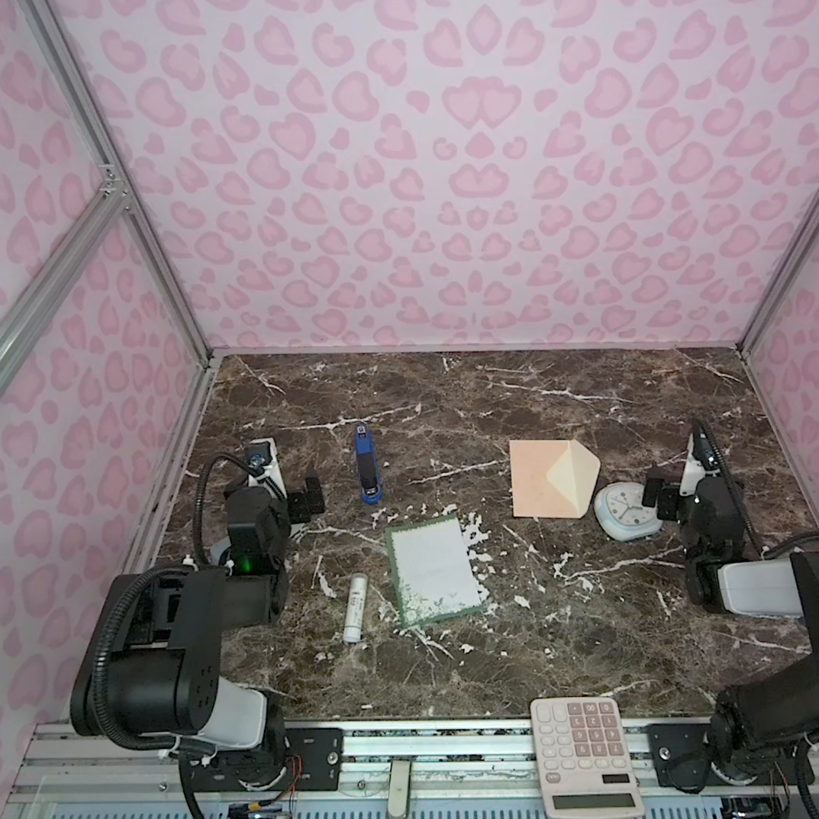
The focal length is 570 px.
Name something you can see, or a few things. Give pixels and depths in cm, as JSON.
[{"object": "white clip on rail", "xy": [401, 770], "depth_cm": 71.5}, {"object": "pink white calculator", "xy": [585, 762], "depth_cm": 72.5}, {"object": "white glue stick", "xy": [354, 617], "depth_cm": 84.9}]
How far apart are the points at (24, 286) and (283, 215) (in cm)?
41.8
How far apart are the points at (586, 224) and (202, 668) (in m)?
0.913
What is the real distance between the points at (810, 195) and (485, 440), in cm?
71.6
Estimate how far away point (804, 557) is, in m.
0.509
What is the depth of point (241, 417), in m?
1.121
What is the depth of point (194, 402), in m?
1.196
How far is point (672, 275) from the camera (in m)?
1.131
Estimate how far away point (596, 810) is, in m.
0.684
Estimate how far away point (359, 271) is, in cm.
111.8
